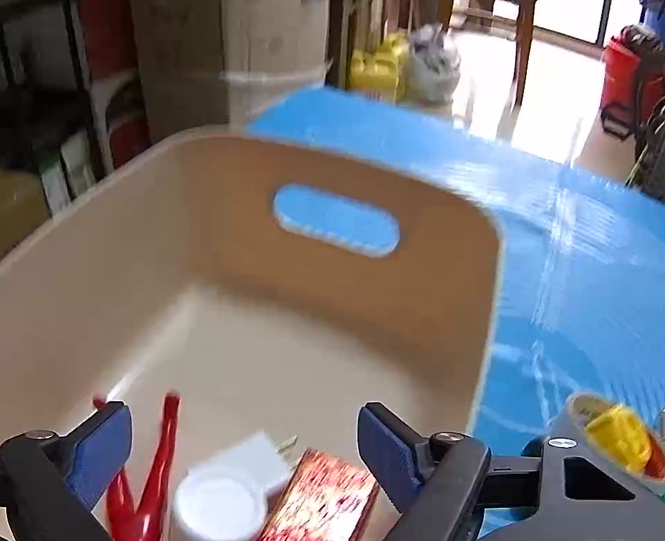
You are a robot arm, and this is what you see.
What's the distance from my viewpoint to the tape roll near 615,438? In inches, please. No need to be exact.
10

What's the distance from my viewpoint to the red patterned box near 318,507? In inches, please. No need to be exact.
7

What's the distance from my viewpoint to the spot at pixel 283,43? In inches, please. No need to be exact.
39

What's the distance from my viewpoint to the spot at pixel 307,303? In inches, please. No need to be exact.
13

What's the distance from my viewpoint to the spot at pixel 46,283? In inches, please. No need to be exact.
9

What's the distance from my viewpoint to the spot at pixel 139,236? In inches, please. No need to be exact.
11

